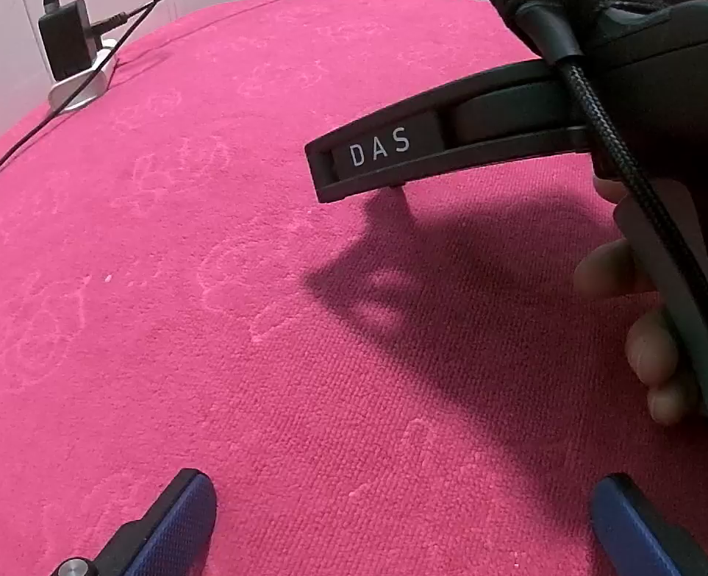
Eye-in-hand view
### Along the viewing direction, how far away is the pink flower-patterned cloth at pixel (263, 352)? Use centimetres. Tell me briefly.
Approximately 14.1 centimetres.

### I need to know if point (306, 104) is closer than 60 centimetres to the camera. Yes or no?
yes

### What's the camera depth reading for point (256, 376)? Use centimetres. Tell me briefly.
Estimated at 13.5 centimetres.

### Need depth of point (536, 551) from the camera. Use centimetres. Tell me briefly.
Roughly 9.3 centimetres.

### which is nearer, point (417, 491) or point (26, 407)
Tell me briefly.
The closer one is point (417, 491).

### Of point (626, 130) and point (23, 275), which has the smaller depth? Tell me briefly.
I'd say point (626, 130).

